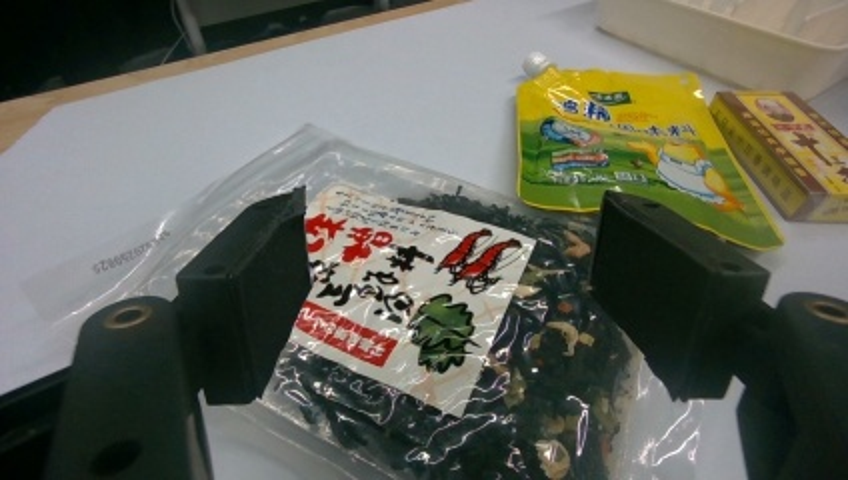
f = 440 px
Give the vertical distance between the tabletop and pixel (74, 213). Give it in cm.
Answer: about 0.0 centimetres
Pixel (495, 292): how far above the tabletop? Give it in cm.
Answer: about 2.6 centimetres
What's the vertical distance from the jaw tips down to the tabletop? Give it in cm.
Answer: about 10.4 centimetres
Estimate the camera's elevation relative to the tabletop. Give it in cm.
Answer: about 17.9 centimetres
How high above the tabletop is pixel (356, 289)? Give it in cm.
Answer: about 2.4 centimetres
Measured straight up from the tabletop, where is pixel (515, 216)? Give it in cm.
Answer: about 1.7 centimetres
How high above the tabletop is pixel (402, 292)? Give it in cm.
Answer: about 2.5 centimetres
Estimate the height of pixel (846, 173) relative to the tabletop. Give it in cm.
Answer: about 2.2 centimetres
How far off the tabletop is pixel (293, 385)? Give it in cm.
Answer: about 1.9 centimetres
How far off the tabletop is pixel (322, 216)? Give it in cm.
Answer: about 1.8 centimetres
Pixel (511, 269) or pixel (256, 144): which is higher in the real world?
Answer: pixel (511, 269)
